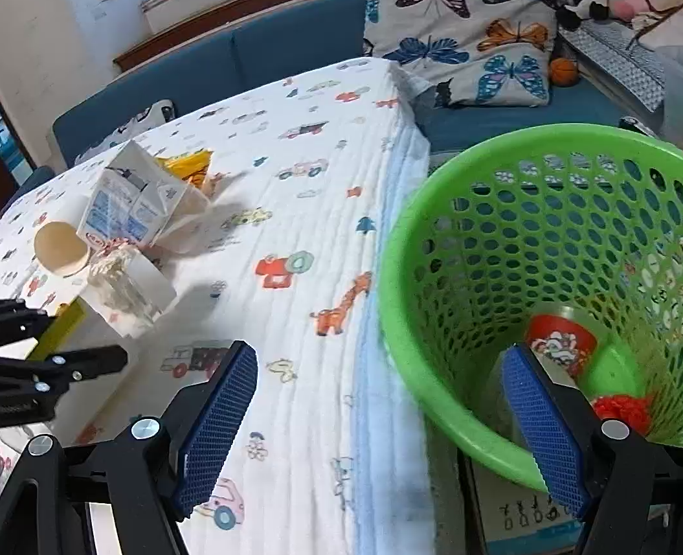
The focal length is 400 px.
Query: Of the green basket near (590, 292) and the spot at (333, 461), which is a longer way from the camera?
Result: the green basket near (590, 292)
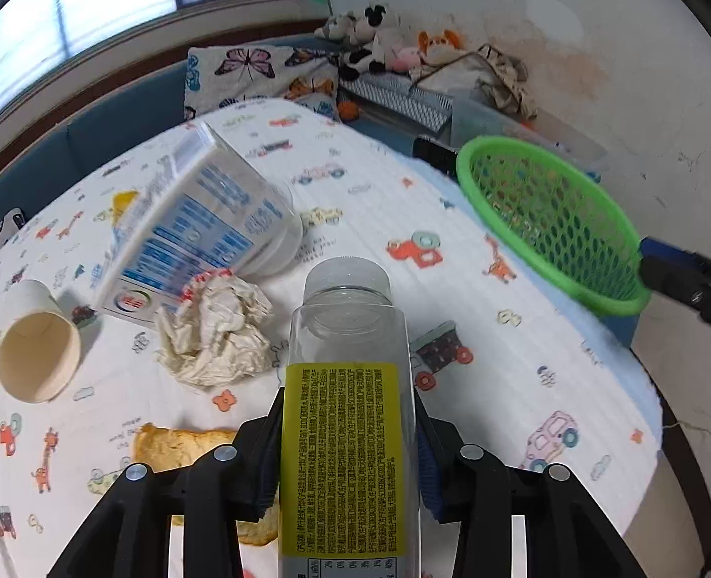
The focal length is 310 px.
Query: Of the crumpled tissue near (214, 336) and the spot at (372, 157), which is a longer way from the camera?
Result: the spot at (372, 157)
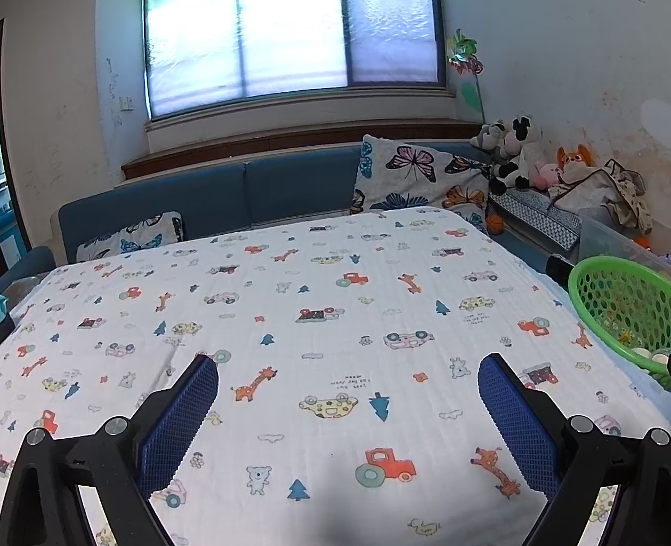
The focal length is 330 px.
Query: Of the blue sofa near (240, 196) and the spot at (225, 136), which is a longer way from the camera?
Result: the spot at (225, 136)
